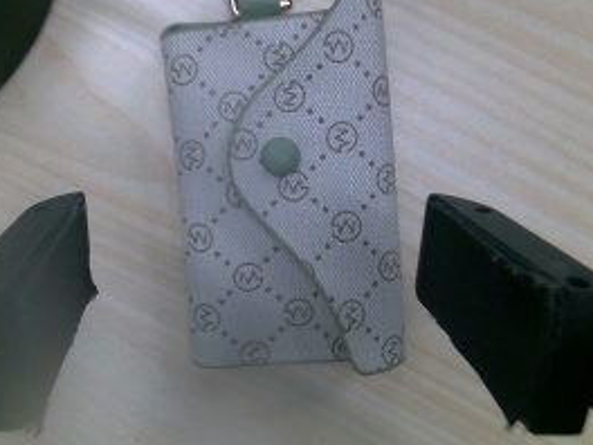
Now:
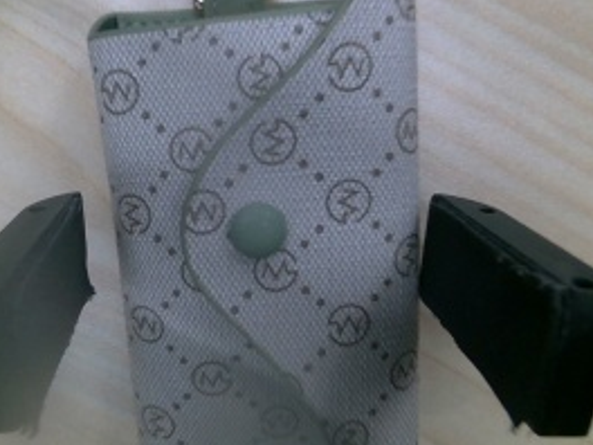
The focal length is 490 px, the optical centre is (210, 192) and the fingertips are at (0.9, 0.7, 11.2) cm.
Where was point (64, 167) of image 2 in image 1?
[135, 136]
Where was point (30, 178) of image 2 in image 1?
[110, 145]
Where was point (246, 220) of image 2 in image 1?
[272, 150]
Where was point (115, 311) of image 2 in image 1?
[167, 246]
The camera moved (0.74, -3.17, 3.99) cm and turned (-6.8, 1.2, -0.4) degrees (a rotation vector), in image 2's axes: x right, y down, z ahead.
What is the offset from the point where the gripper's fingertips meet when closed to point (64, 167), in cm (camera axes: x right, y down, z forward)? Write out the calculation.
Match in image 1: (135, 136)
Lens distortion: small
Corrected for the turn = (135, 136) rotated by (6.8, -1.2, 0.4) degrees = (123, 75)
Parallax in y = 75 - 167 = -92 px
Pixels from centre = 75 - 192 = -117 px
Depth = (focal length · move down - pixels from centre · move ahead) / parallax = (490 · (-3.17) - (-117) · 3.99) / (-92) = (-1553.3 - (-466.83)) / (-92) = -1086.47 / (-92) = 11.8 cm
Right of the camera = (x - centre x) · depth / focal length = (64 - 210) · 11.8 / 490 = -3.5 cm
Down from the camera = (y - centre y) · depth / focal length = (167 - 192) · 11.8 / 490 = -0.6 cm
Offset = (right, down, depth) - fingertips = (-3.5, -0.6, 11.8) - (0.9, 0.7, 11.2) = (-4.4, -1.3, 0.6) cm
Between the fingers? maybe
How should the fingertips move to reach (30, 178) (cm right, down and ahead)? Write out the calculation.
Match in image 1: (110, 145)
Lens distortion: small
Corrected for the turn = (110, 145) rotated by (6.8, -1.2, 0.4) degrees = (98, 84)
Parallax in y = 84 - 178 = -94 px
Pixels from centre = 84 - 192 = -108 px
Depth = (focal length · move down - pixels from centre · move ahead) / parallax = (490 · (-3.17) - (-108) · 3.99) / (-94) = (-1553.3 - (-430.92)) / (-94) = -1122.38 / (-94) = 11.9 cm
Right of the camera = (x - centre x) · depth / focal length = (30 - 210) · 11.9 / 490 = -4.4 cm
Down from the camera = (y - centre y) · depth / focal length = (178 - 192) · 11.9 / 490 = -0.3 cm
Offset = (right, down, depth) - fingertips = (-4.4, -0.3, 11.9) - (0.9, 0.7, 11.2) = (-5.3, -1.0, 0.7) cm
Between the fingers? no
